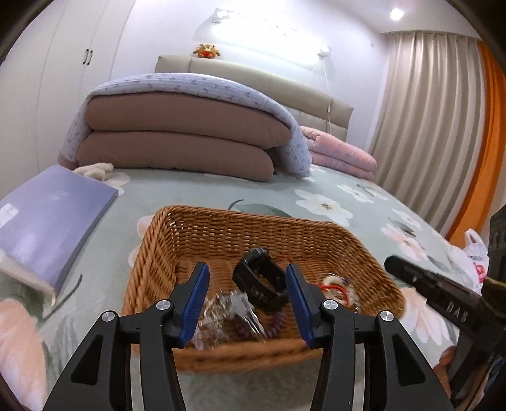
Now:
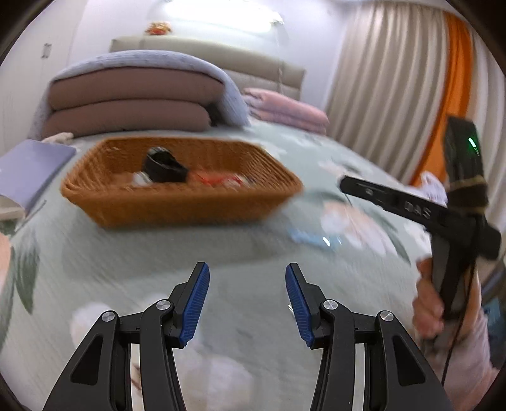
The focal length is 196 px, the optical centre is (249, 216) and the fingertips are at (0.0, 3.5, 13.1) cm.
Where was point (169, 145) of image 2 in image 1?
[251, 224]
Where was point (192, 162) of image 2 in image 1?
[278, 249]
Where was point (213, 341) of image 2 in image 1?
out of view
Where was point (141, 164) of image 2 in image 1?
[213, 248]
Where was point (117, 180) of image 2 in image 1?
[186, 270]
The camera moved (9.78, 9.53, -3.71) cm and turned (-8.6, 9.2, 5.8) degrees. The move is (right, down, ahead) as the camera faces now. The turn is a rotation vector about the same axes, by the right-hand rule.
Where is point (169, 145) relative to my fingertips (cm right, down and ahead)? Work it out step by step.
Match in image 1: (251, 224)
Lens distortion: too large to triangulate
Estimated depth ~ 29.2 cm
Right of the camera ~ -13.3 cm
Down from the camera ~ -11.8 cm
From the fingertips = (right, down, depth) - fingertips = (-13.3, -11.8, 29.2) - (0.0, 3.5, 13.1) = (-13.3, -15.3, 16.1) cm
Between the fingers? no
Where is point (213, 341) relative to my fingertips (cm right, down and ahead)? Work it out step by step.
Match in image 1: out of view, so can't triangulate
Estimated depth ~ 12.6 cm
Right of the camera ~ -2.7 cm
Down from the camera ~ 9.6 cm
From the fingertips = (right, down, depth) - fingertips = (-2.7, 9.6, 12.6) - (0.0, 3.5, 13.1) = (-2.7, 6.1, -0.5) cm
Between the fingers? no
